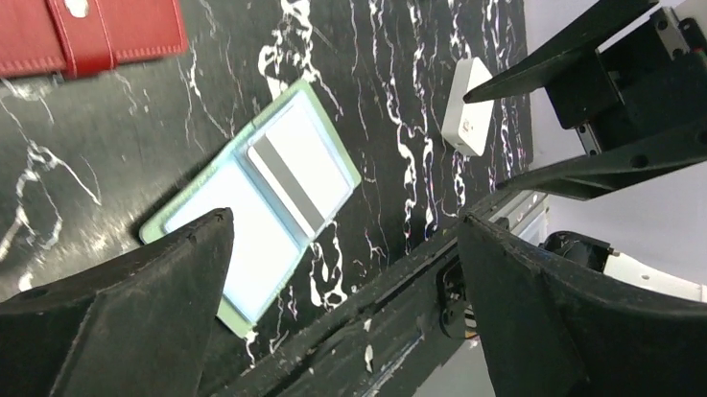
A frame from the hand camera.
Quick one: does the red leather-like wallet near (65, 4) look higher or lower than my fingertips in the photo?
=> Higher.
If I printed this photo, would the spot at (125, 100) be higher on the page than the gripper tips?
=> Yes.
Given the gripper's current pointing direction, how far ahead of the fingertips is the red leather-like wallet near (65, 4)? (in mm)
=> 88 mm.
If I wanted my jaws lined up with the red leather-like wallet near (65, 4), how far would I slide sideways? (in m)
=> Left 0.122 m.
